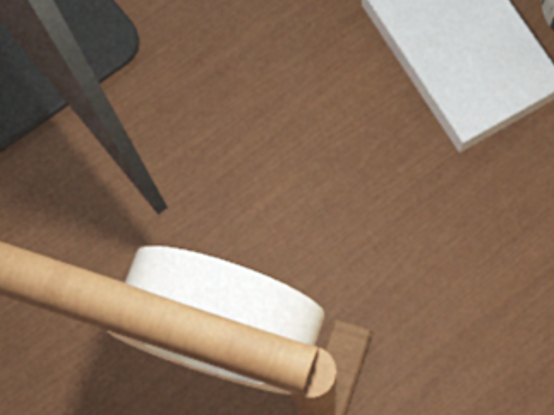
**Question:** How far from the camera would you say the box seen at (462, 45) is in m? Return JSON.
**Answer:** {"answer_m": 0.747}

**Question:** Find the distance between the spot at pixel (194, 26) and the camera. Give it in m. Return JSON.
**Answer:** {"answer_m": 0.790}

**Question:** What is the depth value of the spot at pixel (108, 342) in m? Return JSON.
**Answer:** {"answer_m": 0.710}

